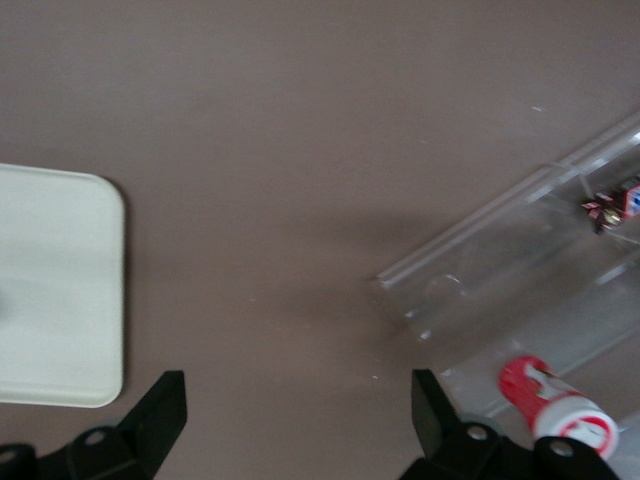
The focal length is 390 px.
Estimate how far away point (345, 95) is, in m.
0.384
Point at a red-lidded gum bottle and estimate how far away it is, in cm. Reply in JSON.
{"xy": [556, 408], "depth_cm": 29.4}
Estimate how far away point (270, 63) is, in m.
0.373
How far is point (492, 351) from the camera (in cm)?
46.2
